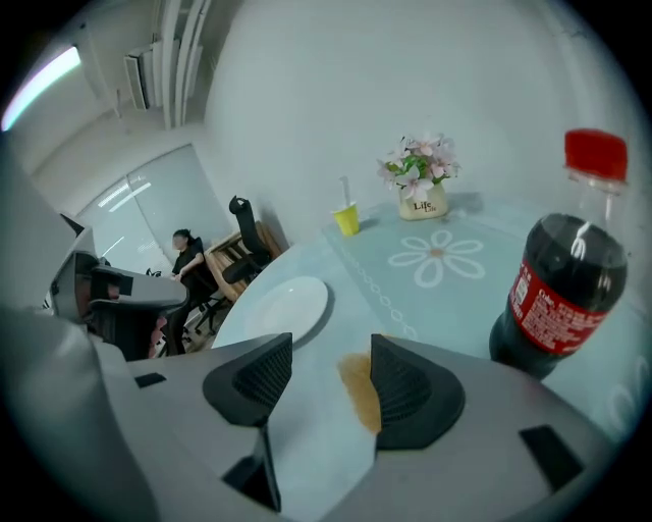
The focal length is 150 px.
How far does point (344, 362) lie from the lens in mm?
142

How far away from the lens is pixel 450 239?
23.1 centimetres

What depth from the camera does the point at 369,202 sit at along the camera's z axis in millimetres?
832

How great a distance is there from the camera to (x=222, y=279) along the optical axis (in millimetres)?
1634

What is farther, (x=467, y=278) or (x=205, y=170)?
(x=205, y=170)

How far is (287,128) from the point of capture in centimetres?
84.7

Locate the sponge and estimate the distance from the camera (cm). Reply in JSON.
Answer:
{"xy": [358, 390], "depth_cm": 11.3}

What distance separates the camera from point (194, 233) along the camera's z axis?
178.8 centimetres

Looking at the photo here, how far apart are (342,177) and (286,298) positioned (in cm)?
27.1

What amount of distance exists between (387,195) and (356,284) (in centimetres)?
68.3

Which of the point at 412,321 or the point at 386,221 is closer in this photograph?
the point at 412,321

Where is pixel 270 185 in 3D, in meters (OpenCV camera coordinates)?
(-0.543, -0.722, 1.331)

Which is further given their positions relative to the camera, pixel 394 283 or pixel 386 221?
pixel 386 221

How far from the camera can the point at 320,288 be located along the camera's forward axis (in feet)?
0.824

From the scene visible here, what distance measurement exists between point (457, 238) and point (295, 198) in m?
1.227

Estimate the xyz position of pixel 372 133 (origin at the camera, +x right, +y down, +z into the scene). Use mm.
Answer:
(211, -603, 589)

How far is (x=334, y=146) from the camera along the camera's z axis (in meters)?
0.752

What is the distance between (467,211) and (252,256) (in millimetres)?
1691
